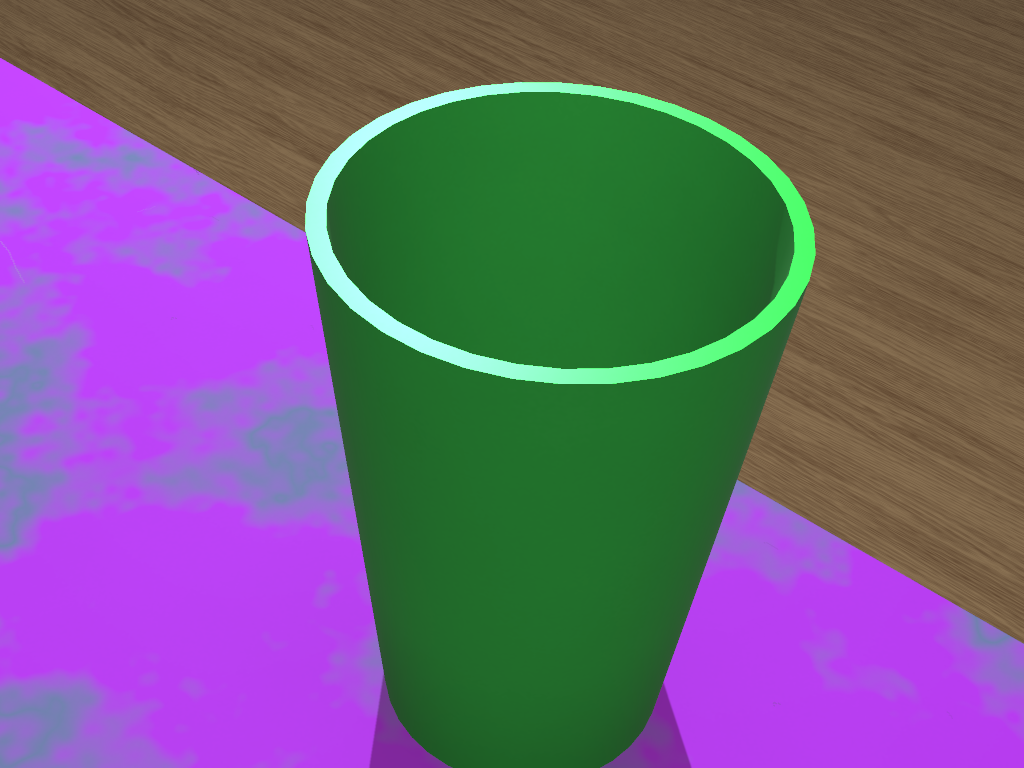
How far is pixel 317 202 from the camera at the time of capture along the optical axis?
23.1 cm

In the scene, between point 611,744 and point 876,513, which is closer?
point 611,744

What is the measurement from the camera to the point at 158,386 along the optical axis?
35.6cm

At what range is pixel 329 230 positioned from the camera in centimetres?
23.1

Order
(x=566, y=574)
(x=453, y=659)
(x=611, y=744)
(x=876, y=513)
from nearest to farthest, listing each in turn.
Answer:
(x=566, y=574), (x=453, y=659), (x=611, y=744), (x=876, y=513)

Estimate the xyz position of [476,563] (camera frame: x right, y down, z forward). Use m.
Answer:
(-0.005, 0.027, 0.236)

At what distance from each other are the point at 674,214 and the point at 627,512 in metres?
0.059

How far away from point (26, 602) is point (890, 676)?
16.7cm

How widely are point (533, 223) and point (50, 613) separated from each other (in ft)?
0.401

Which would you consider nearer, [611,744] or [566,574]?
[566,574]

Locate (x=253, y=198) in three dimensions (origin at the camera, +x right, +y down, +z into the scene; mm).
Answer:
(-284, -204, 1744)

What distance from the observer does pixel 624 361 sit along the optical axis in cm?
28.3

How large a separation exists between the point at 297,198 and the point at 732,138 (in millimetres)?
1531

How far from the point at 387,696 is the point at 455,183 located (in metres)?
0.098

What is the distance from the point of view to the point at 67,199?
0.407 meters

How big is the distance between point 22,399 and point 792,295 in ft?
0.646

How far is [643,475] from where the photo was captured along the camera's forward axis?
0.726ft

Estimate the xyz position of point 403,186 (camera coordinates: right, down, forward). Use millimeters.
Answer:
(-17, -32, 255)

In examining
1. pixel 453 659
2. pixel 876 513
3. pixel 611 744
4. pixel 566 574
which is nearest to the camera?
pixel 566 574

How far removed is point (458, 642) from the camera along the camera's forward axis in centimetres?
25.3

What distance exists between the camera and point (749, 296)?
0.250 metres

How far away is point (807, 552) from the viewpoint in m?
0.328

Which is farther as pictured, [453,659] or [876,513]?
[876,513]
